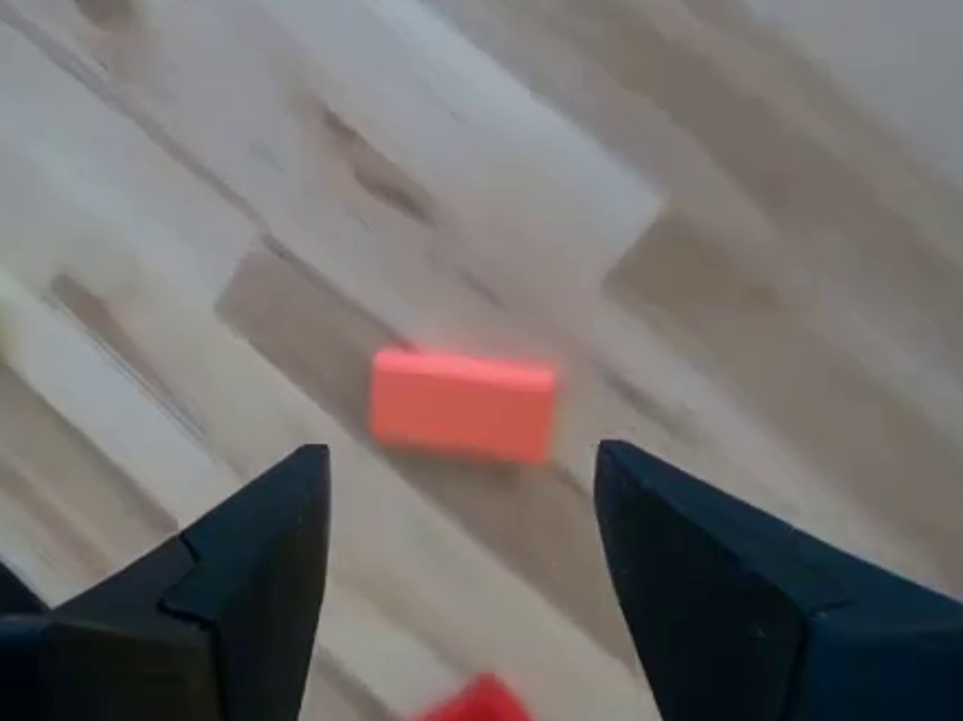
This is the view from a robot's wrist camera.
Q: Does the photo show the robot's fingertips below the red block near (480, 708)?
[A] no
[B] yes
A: [A]
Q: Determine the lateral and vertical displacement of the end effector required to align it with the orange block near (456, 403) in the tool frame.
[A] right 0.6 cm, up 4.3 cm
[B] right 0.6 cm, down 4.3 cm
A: [B]
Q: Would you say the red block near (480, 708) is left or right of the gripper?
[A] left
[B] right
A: [B]
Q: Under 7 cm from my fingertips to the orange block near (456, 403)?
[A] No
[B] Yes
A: [A]
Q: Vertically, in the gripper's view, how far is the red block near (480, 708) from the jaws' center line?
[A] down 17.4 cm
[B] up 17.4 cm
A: [A]
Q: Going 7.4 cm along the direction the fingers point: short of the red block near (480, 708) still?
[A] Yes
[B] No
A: [A]
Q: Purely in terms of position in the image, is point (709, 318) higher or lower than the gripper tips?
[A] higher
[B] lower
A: [A]
